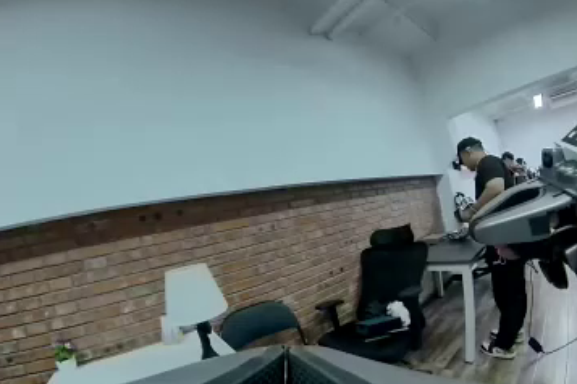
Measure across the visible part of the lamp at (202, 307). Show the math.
Actual size ≈ 18.9 cm
Edge pixels: (172, 323), (224, 297)
Apparent size = sqrt((224 - 172)^2 + (323 - 297)^2) = 58 px
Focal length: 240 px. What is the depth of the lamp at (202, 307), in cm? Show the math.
Distance = focal length * actual size / apparent size = 240 * 18.9 / 58 = 78.2 cm
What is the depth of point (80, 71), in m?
0.869
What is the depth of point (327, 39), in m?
1.825
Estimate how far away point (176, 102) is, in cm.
112.5
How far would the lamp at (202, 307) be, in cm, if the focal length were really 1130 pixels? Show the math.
Distance = focal length * actual size / apparent size = 1130 * 18.9 / 58 = 368.2 cm
